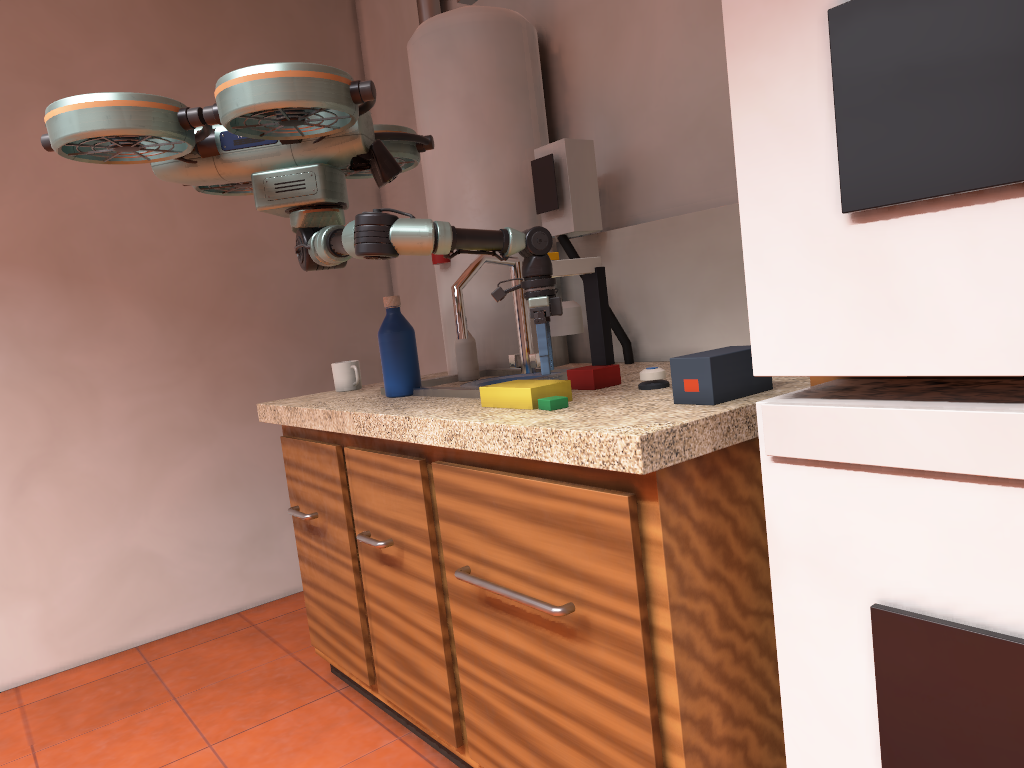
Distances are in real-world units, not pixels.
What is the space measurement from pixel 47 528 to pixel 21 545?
0.315ft

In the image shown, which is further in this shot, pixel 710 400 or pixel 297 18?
pixel 297 18

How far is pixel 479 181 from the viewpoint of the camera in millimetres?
2358

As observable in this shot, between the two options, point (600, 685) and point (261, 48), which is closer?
point (600, 685)

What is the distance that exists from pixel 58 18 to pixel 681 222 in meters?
2.438

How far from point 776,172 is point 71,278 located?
2676 millimetres

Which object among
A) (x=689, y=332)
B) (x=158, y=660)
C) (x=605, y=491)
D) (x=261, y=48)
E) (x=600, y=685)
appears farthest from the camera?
(x=261, y=48)

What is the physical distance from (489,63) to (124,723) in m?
2.360

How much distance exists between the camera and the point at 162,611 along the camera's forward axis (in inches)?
118.76

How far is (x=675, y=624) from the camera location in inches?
47.41

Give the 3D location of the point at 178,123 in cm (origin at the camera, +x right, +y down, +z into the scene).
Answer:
(-61.3, -47.9, 137.8)

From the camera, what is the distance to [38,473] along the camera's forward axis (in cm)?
275.4

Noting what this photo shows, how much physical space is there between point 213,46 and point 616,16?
178.5cm

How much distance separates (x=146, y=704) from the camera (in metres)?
2.466

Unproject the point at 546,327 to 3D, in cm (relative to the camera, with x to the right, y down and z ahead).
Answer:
(7.0, -11.4, 151.5)

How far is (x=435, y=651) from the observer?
1.787 metres

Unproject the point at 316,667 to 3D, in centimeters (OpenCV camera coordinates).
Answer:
(-67.6, 98.0, 259.1)

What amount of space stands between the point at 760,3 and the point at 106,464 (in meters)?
2.782

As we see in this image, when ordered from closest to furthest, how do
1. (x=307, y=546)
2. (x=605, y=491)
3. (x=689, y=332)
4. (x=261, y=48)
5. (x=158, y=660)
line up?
(x=605, y=491) → (x=689, y=332) → (x=307, y=546) → (x=158, y=660) → (x=261, y=48)

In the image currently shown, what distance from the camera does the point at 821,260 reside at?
3.421 feet

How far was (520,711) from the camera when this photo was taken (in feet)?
5.039

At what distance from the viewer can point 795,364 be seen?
43.25 inches

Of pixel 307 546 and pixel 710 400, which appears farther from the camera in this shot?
pixel 307 546
